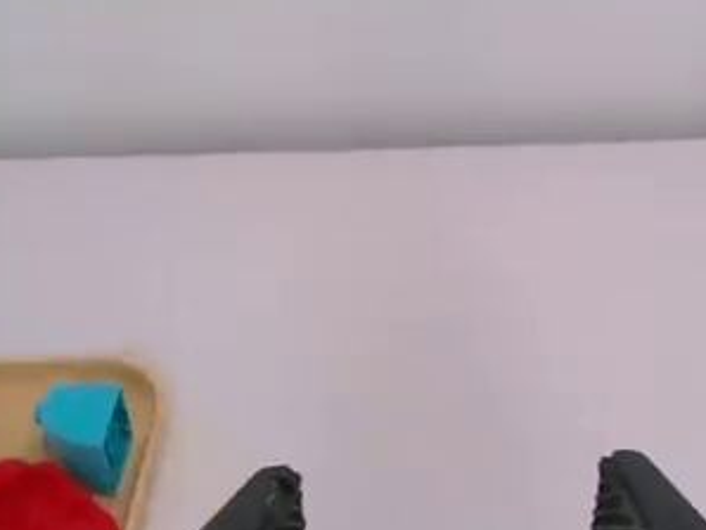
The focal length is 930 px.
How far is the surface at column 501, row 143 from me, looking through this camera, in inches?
24.0 in

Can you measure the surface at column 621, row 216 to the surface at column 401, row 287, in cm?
13.8 cm

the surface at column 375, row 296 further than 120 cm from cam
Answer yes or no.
no

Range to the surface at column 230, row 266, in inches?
19.7 in

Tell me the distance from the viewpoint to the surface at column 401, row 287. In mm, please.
478 mm

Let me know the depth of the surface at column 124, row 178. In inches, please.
22.4 in

